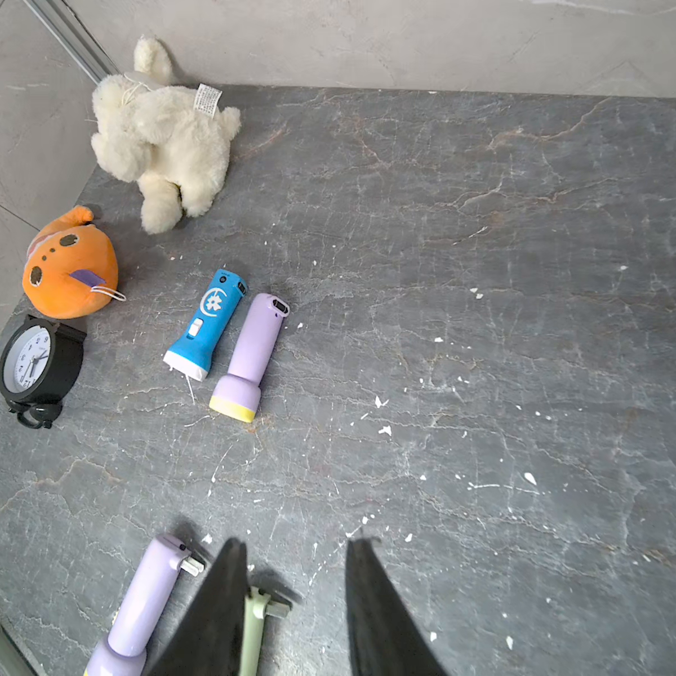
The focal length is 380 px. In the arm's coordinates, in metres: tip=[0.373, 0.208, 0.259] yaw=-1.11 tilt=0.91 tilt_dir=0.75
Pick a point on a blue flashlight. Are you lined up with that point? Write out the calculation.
Blue flashlight: pixel (190, 353)
Going straight down, the gripper lands at: (403, 524)
Gap right in the picture ≈ -0.195 m
Gap up in the picture ≈ 0.146 m
Picture right, in the arm's axes = (cos(yaw), sin(yaw)) = (cos(-1.11), sin(-1.11)) = (0.445, -0.896)
Picture up, in the arm's axes = (-sin(yaw), cos(yaw)) = (0.896, 0.445)
Move = gap right × picture right + gap up × picture up = -0.195 × (0.445, -0.896) + 0.146 × (0.896, 0.445) = (0.044, 0.240) m
New position = tip + move = (0.373, 0.208) + (0.044, 0.240) = (0.417, 0.448) m
Distance to move = √(0.044² + 0.240²) = 0.244 m
Lined up (within 0.02 m)? 0.244 ≥ 0.02, so no
